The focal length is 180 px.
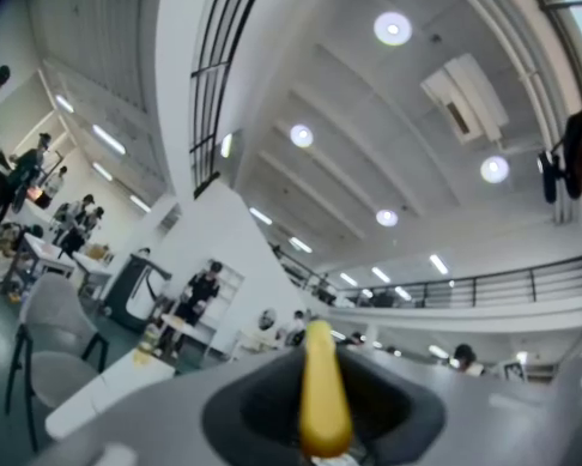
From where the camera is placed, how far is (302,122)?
206.33 inches

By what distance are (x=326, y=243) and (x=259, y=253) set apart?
18.184 ft

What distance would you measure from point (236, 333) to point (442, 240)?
6132 mm

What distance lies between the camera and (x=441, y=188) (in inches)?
166.28

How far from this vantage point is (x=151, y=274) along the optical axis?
246.9 centimetres

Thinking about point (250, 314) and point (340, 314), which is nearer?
point (250, 314)

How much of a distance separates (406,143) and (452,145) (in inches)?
46.06

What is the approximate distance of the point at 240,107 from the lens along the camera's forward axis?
3.747m

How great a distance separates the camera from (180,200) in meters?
3.611

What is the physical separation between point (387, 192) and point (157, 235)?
8.242 meters

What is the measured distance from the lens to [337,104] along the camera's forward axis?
4.272 metres

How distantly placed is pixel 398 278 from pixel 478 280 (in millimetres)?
5090

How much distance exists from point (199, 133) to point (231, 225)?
2.217 metres

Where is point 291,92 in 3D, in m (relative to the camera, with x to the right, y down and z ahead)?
(-0.097, -4.023, 4.615)

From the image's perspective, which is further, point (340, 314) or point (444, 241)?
point (340, 314)

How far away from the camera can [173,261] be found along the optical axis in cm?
375.9

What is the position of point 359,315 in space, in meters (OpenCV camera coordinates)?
(2.098, 2.545, 4.891)

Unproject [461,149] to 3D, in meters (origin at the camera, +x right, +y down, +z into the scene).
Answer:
(4.031, -2.256, 3.116)

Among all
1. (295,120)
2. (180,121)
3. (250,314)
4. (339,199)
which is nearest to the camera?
(180,121)

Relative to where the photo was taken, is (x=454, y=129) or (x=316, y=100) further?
(x=316, y=100)

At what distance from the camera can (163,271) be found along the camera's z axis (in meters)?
2.771

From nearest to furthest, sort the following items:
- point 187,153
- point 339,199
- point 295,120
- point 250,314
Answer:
1. point 187,153
2. point 250,314
3. point 295,120
4. point 339,199

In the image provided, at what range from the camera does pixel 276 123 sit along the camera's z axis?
564.3 cm
